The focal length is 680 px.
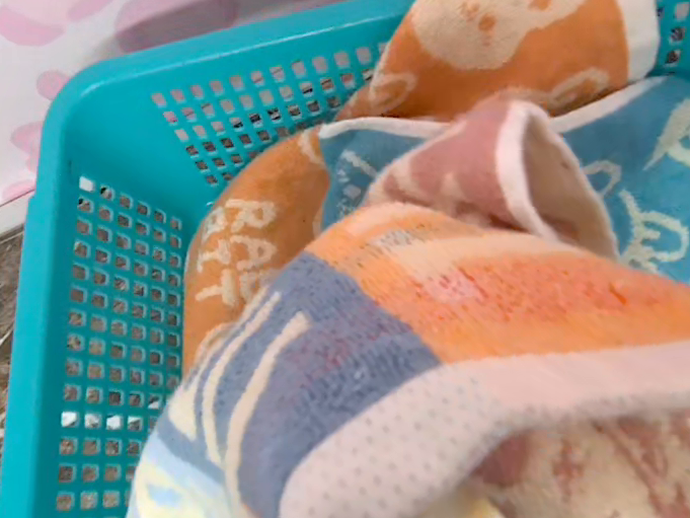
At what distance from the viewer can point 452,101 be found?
0.300 metres

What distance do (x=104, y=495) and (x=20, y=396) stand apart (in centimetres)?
6.0

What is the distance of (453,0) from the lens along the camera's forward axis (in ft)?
0.891

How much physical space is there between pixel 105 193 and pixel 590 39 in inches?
9.31

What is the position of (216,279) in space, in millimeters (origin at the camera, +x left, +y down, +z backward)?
(67, 9, -349)

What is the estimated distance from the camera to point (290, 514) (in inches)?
3.52

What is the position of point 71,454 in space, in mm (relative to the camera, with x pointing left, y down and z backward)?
(120, 79, -298)

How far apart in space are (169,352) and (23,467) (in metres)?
0.101

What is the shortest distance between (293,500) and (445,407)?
0.075 feet

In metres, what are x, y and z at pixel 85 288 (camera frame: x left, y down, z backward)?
(0.124, 0.012, -0.319)

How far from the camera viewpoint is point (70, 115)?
31.9 cm

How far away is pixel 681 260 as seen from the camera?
0.307 meters

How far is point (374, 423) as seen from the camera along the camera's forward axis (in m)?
0.094

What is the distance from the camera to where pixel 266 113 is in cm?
34.2

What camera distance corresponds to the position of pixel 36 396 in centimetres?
28.5

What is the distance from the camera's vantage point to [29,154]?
43.5 centimetres
